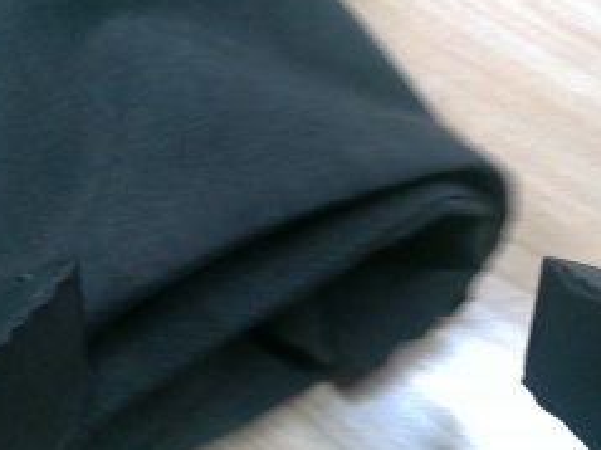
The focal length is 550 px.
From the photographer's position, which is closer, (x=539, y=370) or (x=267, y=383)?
(x=539, y=370)

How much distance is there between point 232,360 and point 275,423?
0.020 m

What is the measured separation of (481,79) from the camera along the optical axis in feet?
0.637

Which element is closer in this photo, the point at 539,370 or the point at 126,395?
the point at 539,370

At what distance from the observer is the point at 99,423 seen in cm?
11.9

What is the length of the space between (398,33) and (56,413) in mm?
180

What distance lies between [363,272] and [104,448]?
82mm

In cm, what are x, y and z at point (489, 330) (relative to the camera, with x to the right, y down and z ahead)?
(5.0, 2.8, 14.9)

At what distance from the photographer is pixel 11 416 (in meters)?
0.063

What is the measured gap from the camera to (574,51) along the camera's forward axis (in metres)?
0.197

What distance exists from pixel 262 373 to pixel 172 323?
0.029 metres

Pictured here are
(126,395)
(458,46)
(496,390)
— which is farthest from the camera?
(458,46)

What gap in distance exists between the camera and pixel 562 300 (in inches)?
3.40

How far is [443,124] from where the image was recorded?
185 mm

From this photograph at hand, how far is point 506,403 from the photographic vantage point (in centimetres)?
13.9

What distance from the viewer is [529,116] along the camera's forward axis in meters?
0.184

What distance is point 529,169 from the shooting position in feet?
0.570

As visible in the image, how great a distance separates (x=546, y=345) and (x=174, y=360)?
0.077 meters

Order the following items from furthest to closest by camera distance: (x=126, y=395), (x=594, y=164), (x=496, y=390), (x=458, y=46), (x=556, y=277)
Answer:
1. (x=458, y=46)
2. (x=594, y=164)
3. (x=496, y=390)
4. (x=126, y=395)
5. (x=556, y=277)

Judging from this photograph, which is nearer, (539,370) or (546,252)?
(539,370)

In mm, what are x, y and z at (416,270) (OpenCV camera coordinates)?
(31, 12, 151)

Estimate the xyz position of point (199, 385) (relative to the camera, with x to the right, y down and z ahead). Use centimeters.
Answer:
(-2.6, 4.1, 13.6)
